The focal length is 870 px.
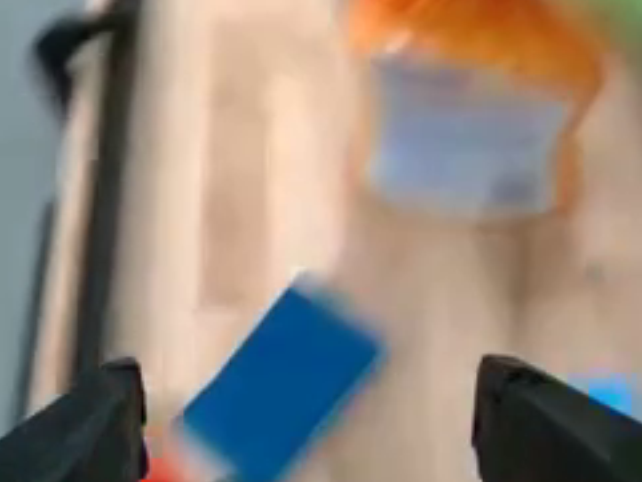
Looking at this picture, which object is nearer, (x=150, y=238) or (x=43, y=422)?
(x=43, y=422)

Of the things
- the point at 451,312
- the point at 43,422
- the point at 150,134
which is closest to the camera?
the point at 43,422

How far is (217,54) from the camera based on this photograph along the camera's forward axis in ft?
1.926

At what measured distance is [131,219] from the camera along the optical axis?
532 mm

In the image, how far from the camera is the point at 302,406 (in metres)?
0.452

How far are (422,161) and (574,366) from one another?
0.132 m

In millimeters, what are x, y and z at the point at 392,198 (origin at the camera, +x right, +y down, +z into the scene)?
(40, -25, 513)

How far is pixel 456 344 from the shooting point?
475 millimetres

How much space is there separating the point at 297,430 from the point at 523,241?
167 millimetres

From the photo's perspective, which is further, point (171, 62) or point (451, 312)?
point (171, 62)

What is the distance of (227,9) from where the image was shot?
605 mm

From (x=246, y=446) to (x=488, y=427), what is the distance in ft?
1.172

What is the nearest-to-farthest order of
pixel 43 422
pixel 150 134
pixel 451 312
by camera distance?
pixel 43 422 → pixel 451 312 → pixel 150 134

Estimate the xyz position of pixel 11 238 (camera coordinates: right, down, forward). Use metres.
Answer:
(-0.580, -0.005, 1.567)

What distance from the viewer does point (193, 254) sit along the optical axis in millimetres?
517

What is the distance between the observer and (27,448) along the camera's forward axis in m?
0.077

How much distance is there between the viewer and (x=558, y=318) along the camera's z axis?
0.476 m

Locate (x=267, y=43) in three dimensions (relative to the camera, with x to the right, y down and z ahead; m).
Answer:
(-0.038, -0.134, 0.588)

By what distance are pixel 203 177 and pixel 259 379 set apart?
0.147 m

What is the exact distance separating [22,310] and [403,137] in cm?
120.5

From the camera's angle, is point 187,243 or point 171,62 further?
point 171,62

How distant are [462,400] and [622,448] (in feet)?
1.265

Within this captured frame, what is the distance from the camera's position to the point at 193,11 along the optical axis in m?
0.608
